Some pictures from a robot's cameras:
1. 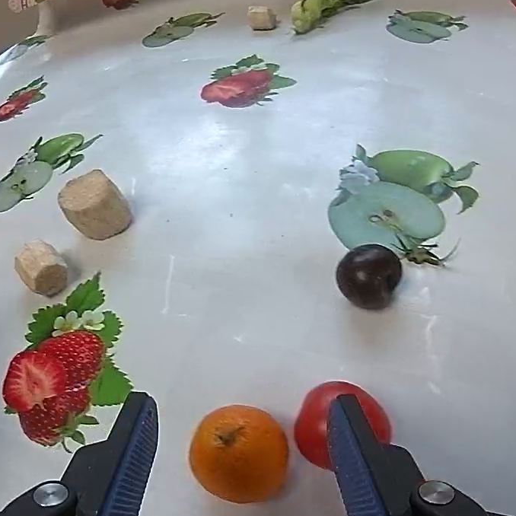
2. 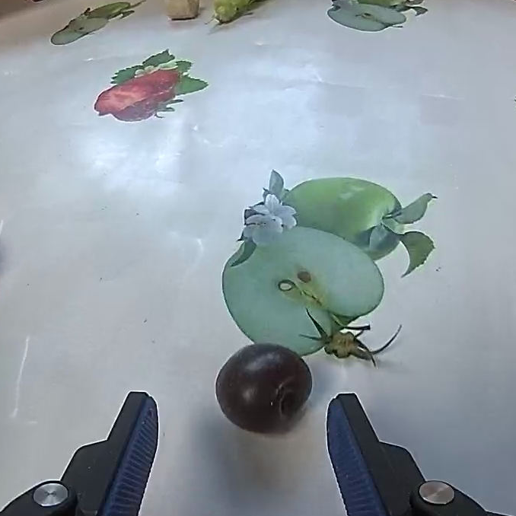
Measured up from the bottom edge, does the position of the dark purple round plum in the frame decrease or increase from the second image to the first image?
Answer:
increase
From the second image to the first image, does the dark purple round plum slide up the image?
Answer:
yes
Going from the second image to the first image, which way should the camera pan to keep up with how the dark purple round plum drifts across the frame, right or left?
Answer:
right
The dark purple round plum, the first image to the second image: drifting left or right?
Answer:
left
